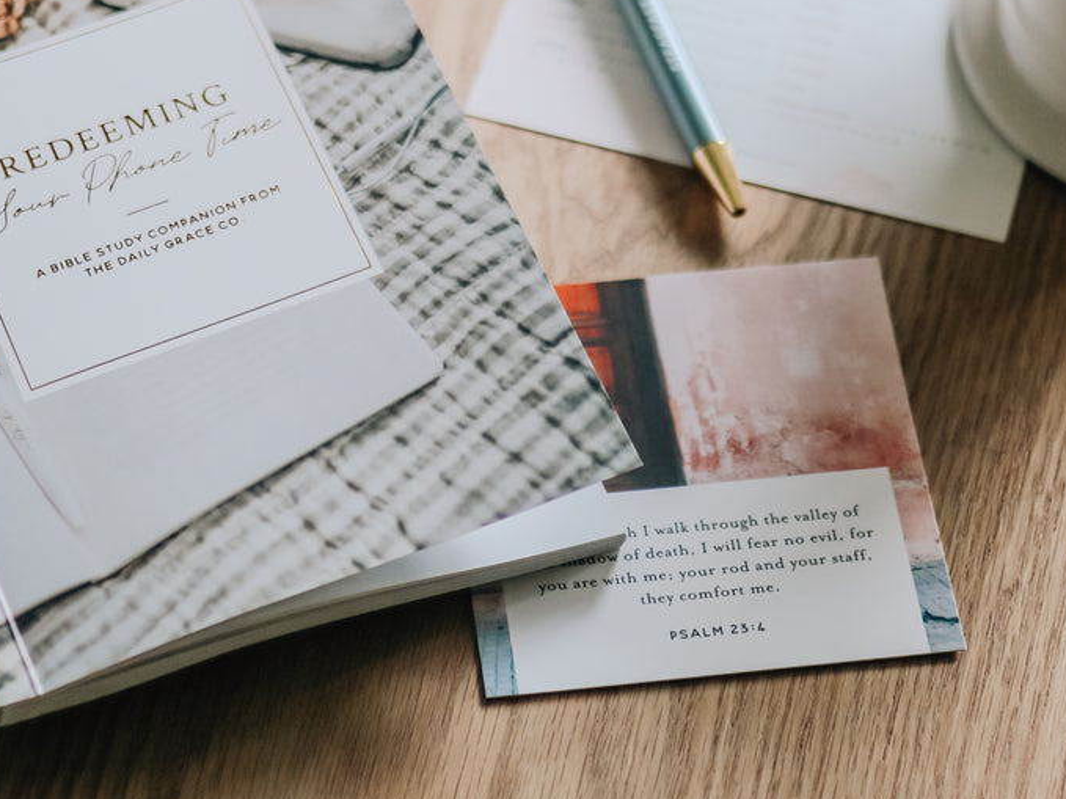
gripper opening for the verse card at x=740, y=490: 10.7 centimeters
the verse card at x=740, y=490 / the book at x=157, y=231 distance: 13.9 centimeters
